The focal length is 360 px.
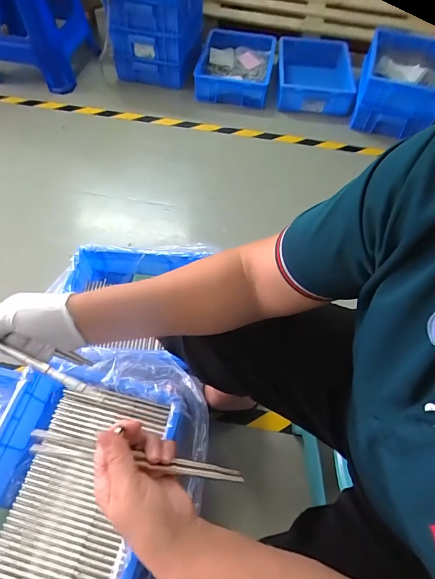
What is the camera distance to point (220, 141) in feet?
4.425

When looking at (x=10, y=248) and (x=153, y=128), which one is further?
(x=153, y=128)

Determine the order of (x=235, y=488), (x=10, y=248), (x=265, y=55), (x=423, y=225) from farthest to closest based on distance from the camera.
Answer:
(x=265, y=55)
(x=10, y=248)
(x=235, y=488)
(x=423, y=225)

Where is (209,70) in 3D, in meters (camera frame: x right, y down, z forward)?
(-0.033, -0.874, 1.416)

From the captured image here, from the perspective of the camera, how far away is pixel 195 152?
1347mm

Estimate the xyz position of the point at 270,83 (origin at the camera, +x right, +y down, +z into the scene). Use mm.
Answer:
(202, -782, 1348)

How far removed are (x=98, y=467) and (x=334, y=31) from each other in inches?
70.60

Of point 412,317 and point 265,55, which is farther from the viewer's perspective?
point 265,55

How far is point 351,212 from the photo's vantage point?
0.980 ft

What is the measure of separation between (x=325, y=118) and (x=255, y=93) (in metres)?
0.293

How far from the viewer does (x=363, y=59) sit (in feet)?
4.792

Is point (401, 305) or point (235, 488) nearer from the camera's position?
point (401, 305)

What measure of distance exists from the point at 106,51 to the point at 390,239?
63.49 inches

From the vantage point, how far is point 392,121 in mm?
1323

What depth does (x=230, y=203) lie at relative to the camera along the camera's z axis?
1283 mm

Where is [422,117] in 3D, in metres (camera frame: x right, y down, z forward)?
(0.736, -0.617, 1.280)

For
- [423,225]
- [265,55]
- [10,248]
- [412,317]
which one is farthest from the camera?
[265,55]

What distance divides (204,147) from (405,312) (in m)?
1.223

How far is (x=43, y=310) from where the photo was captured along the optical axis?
0.366 metres

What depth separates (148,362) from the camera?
2.484 ft

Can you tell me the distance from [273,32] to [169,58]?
17.81 inches

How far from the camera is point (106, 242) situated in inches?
47.54

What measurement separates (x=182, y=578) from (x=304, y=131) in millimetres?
1420
